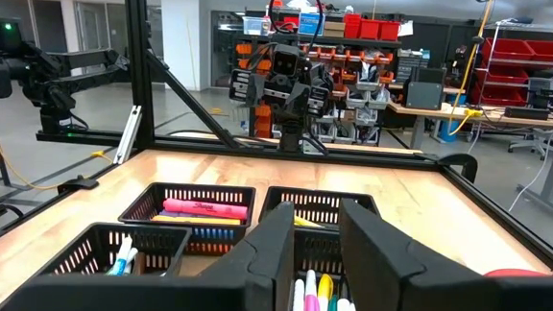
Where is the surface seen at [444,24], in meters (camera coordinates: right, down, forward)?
(1.991, -1.547, 3.624)

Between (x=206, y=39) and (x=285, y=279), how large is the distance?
4.629 m

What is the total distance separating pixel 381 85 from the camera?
2113 millimetres

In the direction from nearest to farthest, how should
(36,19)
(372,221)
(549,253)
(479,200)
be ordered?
(372,221) < (549,253) < (479,200) < (36,19)

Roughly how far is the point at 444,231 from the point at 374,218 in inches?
17.99

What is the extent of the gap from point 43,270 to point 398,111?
6.604ft

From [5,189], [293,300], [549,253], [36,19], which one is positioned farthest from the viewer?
[36,19]

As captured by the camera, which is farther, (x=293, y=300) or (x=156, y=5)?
(x=156, y=5)

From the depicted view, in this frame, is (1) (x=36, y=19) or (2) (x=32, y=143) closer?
(2) (x=32, y=143)

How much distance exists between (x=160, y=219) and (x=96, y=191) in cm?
19.5

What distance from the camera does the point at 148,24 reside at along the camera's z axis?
687 millimetres

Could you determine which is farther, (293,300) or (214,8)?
(214,8)

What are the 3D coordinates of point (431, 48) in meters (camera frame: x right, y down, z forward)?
(1.853, -1.278, 3.674)

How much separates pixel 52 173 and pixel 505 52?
4.044 metres

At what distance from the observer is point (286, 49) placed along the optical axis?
1.850ft

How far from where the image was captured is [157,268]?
35.9 cm

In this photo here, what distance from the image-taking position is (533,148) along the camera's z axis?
359.3 cm

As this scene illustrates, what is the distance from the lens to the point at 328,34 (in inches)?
79.18

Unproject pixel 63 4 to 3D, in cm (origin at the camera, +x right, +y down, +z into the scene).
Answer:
(-270.4, -192.4, 401.6)

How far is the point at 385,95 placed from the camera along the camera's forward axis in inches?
84.03

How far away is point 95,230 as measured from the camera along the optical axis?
0.342 meters

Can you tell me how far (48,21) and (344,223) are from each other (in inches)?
204.48

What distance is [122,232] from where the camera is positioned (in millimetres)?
349
